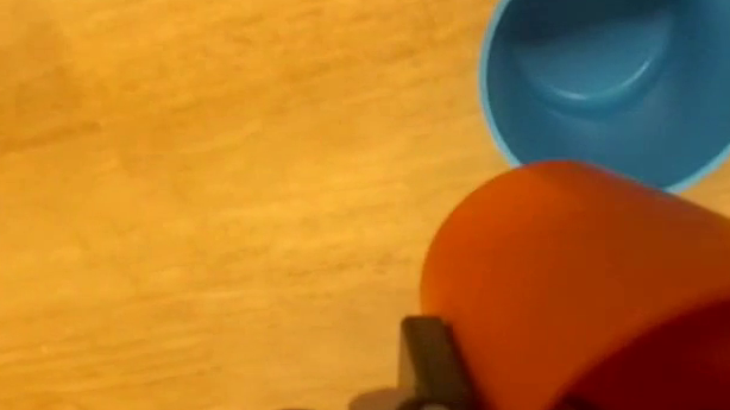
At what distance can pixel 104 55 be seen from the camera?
1.157 ft

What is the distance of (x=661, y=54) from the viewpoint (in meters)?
0.32

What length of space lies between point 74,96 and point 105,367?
0.13 metres

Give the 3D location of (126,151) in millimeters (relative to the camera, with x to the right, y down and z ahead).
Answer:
(-101, -22, 365)

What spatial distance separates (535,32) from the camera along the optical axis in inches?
12.56

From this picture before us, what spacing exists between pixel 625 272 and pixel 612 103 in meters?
0.20

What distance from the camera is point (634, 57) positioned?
31.9cm

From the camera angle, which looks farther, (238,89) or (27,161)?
(27,161)

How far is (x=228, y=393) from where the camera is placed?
0.40 m

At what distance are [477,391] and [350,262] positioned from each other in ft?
0.76

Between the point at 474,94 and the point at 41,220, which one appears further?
the point at 41,220

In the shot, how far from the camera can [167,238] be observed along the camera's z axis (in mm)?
375

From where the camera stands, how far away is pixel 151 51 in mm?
350

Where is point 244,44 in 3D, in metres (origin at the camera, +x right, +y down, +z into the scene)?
(-0.047, -0.062, 0.344)

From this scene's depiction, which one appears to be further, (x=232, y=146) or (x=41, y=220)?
(x=41, y=220)

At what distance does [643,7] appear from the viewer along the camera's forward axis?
31.3 centimetres

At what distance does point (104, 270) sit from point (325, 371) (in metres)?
0.11
